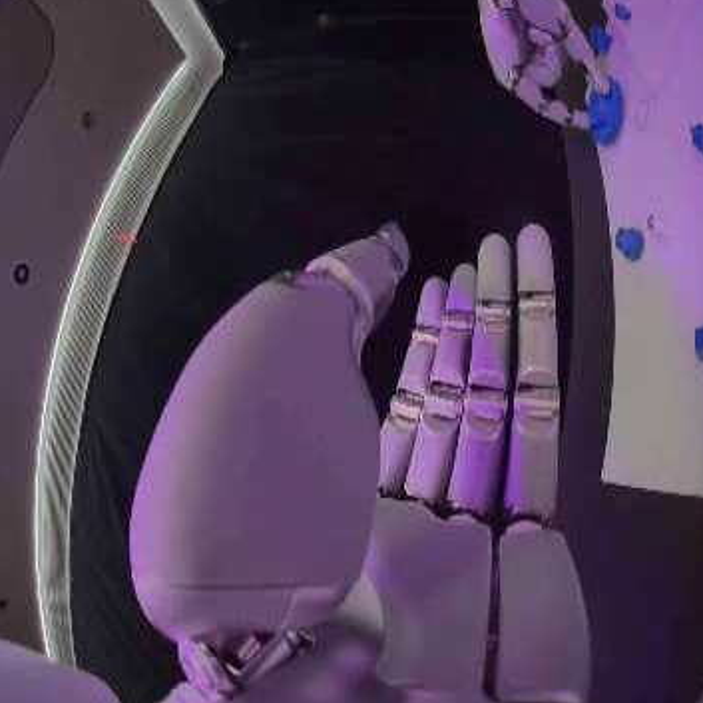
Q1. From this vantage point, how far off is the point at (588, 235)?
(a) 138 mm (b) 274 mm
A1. b

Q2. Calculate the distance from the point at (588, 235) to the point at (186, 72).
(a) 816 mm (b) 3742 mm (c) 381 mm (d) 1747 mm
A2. d

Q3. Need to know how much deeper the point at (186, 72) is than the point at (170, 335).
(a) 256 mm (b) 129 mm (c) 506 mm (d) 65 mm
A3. a

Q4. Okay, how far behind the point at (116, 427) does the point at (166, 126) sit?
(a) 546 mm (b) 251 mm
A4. b

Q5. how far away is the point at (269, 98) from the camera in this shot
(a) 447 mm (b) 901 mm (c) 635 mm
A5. b

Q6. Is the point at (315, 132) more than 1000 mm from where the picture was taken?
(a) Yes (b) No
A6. b

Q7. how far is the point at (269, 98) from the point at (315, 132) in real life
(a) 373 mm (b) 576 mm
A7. a

